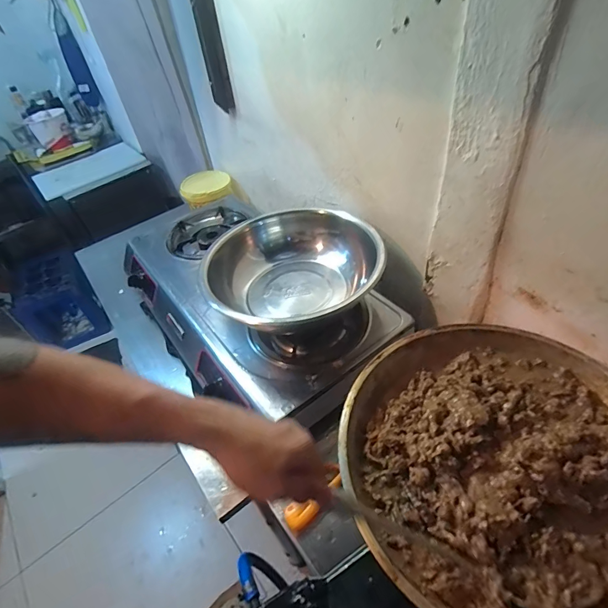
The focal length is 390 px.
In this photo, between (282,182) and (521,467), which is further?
(282,182)

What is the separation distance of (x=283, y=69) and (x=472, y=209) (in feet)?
1.546

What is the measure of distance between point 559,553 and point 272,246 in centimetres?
64.1

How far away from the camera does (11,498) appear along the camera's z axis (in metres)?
1.454

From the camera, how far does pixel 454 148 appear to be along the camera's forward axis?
1.794 ft

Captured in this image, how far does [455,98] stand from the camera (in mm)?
509

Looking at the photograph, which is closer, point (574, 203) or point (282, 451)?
point (282, 451)

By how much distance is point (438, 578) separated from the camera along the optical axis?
15.10 inches

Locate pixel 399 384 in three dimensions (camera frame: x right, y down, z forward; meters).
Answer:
(0.138, 0.117, 0.558)

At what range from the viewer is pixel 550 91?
0.424 m

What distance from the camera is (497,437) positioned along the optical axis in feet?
1.532

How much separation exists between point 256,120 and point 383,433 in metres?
0.803

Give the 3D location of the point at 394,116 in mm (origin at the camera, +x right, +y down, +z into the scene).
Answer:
(147, -303, 619)

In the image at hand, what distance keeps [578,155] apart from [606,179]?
0.041 metres

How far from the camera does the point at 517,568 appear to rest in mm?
383

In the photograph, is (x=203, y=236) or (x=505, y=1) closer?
(x=505, y=1)

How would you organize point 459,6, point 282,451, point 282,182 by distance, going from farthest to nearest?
point 282,182 → point 459,6 → point 282,451

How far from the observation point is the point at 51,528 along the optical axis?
4.738 ft

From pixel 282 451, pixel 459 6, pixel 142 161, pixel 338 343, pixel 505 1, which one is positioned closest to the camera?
pixel 282 451

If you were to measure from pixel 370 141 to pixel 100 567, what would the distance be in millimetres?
1479

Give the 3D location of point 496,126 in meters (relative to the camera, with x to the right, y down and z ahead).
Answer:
(0.243, -0.225, 0.484)

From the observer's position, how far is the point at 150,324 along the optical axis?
3.175 feet

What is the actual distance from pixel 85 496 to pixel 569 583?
1.648 m
